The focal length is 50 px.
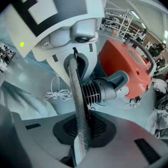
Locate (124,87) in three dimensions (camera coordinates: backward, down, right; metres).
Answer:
(-0.115, 0.008, 0.114)

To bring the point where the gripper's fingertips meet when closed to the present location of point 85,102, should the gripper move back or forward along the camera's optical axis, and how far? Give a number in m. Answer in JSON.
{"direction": "back", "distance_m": 0.023}

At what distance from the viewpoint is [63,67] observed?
110mm

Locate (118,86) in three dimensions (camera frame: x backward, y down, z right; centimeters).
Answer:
(-11.2, 0.6, 8.7)

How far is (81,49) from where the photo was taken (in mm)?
98

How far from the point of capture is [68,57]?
0.103 meters

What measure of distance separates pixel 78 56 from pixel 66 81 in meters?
0.072

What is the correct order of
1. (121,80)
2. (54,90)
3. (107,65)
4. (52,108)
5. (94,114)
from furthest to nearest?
(54,90) > (52,108) > (107,65) > (121,80) > (94,114)

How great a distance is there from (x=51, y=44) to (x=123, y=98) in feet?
0.819

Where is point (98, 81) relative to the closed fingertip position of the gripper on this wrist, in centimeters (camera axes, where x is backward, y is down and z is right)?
(-1.1, -6.0, 3.8)

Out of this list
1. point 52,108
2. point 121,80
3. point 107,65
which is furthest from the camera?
point 52,108

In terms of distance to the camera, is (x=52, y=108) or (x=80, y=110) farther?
(x=52, y=108)

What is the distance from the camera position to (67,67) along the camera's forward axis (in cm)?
11.5

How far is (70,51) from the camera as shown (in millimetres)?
96

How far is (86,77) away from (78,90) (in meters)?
0.053

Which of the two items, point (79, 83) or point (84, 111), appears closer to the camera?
point (84, 111)

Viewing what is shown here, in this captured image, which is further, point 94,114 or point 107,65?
point 107,65

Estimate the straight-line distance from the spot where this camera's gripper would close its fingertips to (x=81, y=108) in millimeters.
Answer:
35

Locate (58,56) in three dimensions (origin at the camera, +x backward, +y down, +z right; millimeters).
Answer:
(-93, -60, -56)

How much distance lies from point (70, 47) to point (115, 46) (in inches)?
4.75

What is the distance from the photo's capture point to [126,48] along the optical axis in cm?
11.5

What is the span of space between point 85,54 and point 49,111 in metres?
0.412

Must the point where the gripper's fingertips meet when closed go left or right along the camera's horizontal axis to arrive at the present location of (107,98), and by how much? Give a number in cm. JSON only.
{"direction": "right", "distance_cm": 5.9}

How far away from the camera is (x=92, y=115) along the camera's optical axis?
6.9 centimetres

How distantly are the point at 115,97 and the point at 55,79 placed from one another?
51.1 centimetres

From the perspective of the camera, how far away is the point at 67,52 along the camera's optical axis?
0.095 metres

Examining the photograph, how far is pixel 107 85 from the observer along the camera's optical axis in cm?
11.4
